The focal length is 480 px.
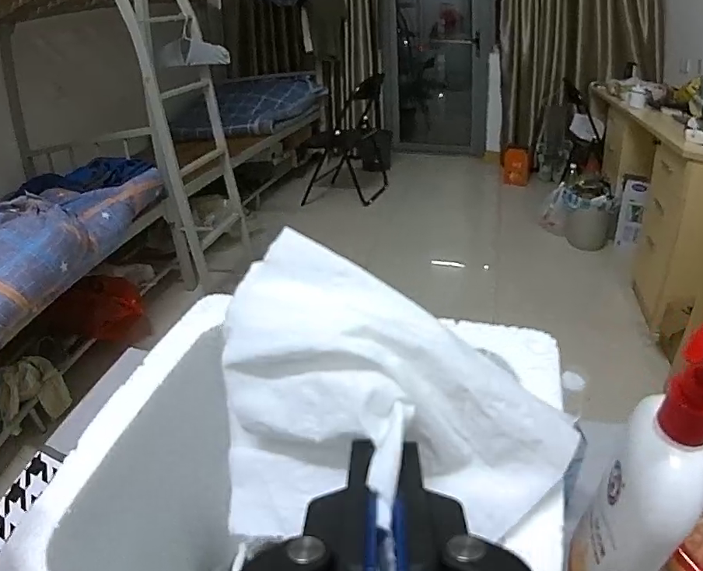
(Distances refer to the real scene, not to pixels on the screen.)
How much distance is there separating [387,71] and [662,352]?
115.38 inches

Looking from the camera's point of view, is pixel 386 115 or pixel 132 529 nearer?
pixel 132 529

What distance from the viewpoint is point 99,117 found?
2.50 meters

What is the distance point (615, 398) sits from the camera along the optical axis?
135.3cm

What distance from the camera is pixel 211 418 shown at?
219mm

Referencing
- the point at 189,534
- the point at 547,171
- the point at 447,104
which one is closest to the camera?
the point at 189,534

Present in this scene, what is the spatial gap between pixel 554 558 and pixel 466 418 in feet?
0.16

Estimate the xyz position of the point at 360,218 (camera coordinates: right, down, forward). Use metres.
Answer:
(0.048, -0.380, 2.678)

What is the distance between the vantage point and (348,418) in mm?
121

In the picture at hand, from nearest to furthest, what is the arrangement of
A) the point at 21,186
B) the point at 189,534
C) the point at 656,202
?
the point at 189,534 < the point at 656,202 < the point at 21,186

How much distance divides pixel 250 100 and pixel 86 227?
204.4cm

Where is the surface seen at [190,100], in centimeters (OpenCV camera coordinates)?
(-116.8, -135.2, 314.5)

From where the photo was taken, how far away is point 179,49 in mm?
1705

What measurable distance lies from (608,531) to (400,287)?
6.028ft

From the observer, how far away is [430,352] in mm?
126

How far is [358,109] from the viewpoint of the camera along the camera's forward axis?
10.317ft

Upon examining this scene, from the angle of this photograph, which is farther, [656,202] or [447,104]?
[447,104]

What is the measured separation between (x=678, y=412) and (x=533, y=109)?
3471 millimetres

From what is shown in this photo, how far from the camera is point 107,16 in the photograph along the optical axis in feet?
7.74

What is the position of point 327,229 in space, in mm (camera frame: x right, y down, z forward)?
(-130, -307, 2585)

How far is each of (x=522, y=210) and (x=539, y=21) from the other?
150.0 cm

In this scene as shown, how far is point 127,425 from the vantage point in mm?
166
